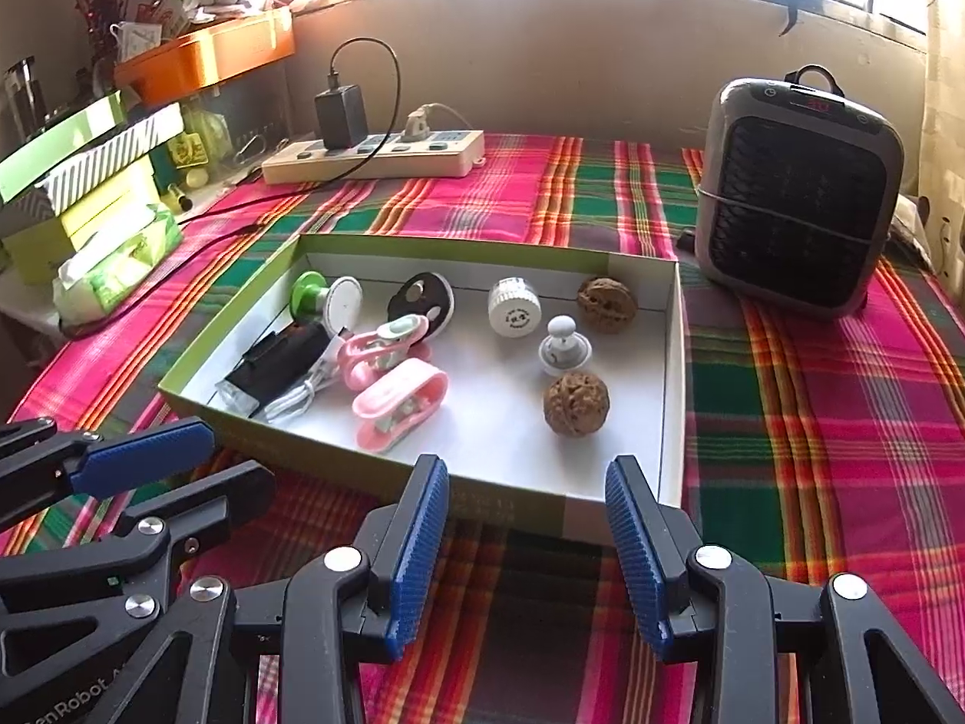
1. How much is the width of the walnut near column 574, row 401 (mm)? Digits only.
27
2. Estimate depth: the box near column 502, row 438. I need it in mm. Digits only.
204
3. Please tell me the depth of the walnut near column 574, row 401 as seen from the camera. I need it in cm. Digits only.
18.9
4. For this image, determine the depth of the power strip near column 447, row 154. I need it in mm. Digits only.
413
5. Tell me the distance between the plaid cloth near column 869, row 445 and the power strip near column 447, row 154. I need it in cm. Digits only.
40.5
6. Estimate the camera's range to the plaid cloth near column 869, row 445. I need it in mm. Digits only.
185
